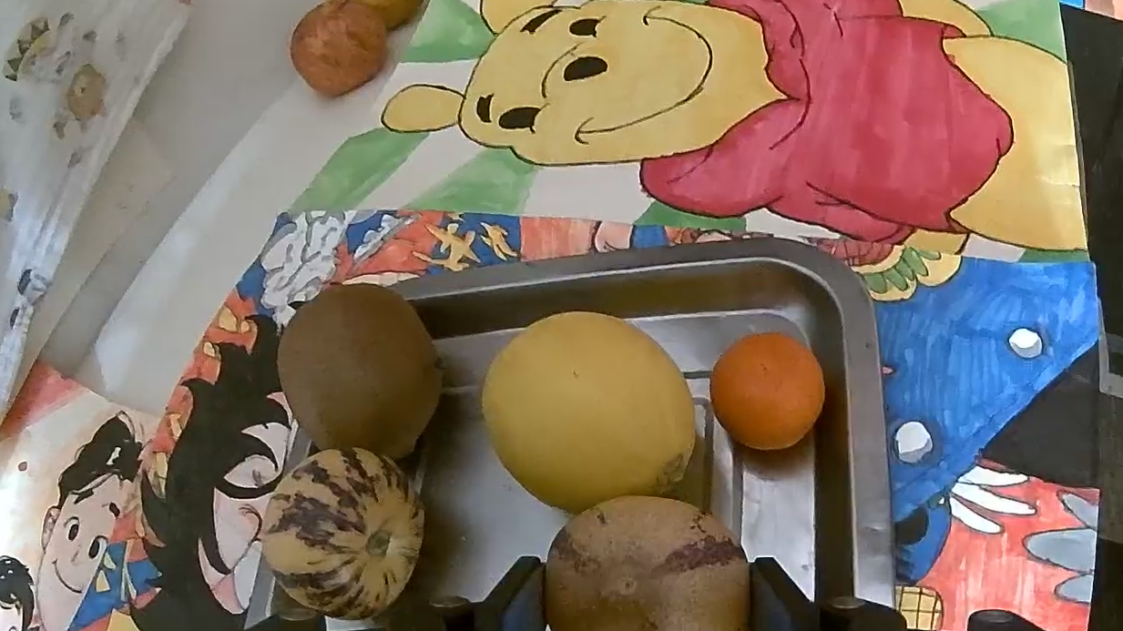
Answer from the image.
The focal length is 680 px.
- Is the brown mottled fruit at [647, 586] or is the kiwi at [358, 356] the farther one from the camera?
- the kiwi
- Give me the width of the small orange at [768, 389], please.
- 3.1 centimetres
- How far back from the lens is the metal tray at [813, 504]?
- 18.8 centimetres
